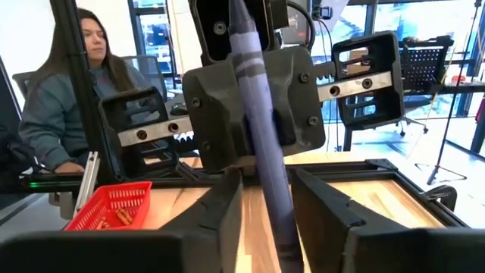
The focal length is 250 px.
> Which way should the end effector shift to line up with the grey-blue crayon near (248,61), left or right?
Left, I think.
